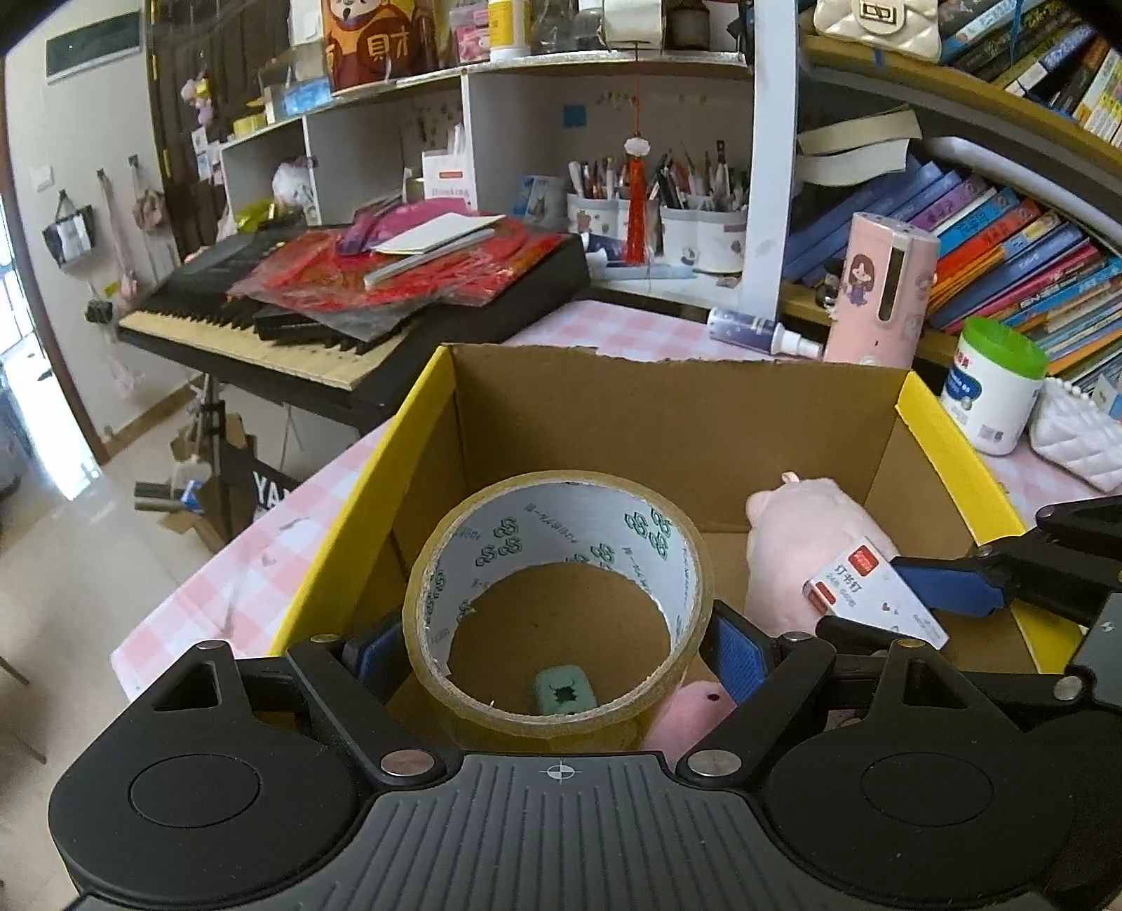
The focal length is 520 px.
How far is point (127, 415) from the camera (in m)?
1.745
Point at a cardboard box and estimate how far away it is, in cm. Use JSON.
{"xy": [707, 434], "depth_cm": 25.6}
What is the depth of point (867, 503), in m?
0.268
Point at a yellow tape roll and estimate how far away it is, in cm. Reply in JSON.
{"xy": [562, 520], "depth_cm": 17.3}
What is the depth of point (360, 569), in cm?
15.6
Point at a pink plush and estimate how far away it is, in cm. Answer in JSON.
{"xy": [804, 523], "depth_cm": 21.2}
